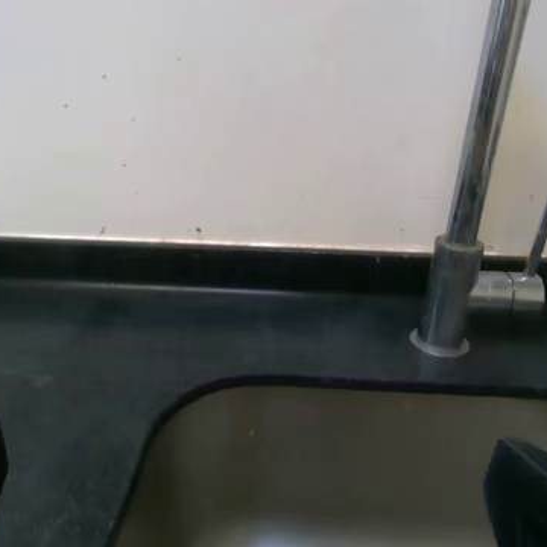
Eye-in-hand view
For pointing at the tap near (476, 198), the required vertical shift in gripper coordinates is down.
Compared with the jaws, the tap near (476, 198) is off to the right.
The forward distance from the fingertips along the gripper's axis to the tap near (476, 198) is 28.8 cm.
